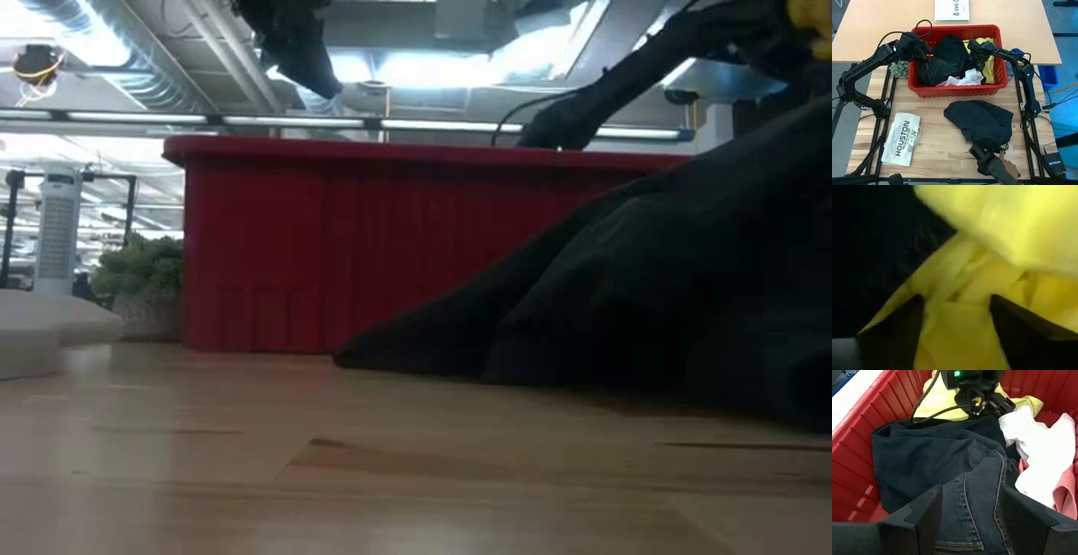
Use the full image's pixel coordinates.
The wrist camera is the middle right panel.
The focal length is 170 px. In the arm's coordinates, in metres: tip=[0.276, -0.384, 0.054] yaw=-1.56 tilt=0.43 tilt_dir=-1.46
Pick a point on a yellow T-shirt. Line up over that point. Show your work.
Yellow T-shirt: at (1000, 262)
Spot straight below the gripper: (958, 306)
Gap right in the picture ~ 0.020 m
Gap up in the picture ~ 0.030 m
Picture right, in the arm's axes = (cos(yaw), sin(yaw)) = (cos(-1.56), sin(-1.56)) = (0.011, -1.000)
Picture up, in the arm's axes = (-sin(yaw), cos(yaw)) = (1.000, 0.011)
Move = gap right * picture right + gap up * picture up = 0.020 * (0.011, -1.000) + 0.030 * (1.000, 0.011) = (0.030, -0.020) m
Target = tip + move = (0.276, -0.384) + (0.030, -0.020) = (0.306, -0.404) m
Distance to move = sqrt(0.030**2 + (-0.020)**2) = 0.036 m
Already lined up (within 0.02 m)? 0.036 >= 0.02, so no
